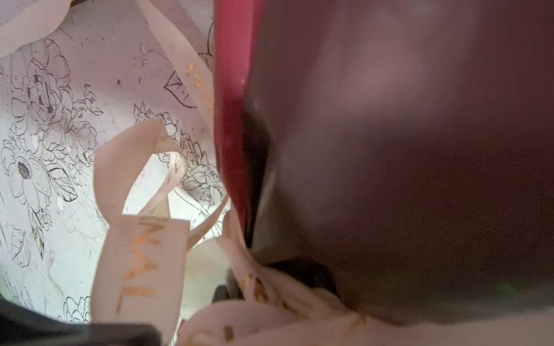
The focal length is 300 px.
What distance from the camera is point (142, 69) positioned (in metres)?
0.160

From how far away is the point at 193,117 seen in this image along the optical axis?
5.99 inches

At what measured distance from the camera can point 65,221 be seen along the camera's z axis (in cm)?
23.7

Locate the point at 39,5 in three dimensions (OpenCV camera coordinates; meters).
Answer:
(-0.179, -0.118, 0.191)

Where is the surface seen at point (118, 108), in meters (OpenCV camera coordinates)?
(-0.101, -0.038, 0.177)

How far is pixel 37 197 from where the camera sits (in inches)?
9.96

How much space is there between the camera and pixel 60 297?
26.9 cm

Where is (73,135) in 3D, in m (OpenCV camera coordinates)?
(-0.154, -0.026, 0.206)

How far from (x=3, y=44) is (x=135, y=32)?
18.0 cm

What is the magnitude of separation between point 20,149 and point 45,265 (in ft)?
0.350

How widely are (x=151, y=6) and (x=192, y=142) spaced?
2.88 inches

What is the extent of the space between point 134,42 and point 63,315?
255 mm

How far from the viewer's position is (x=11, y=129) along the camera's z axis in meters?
0.251

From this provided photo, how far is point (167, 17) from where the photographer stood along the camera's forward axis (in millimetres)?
144

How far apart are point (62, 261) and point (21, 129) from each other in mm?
118

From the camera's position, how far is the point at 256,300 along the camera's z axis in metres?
0.087

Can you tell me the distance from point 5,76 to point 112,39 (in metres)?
0.167

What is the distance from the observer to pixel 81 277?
24.3cm
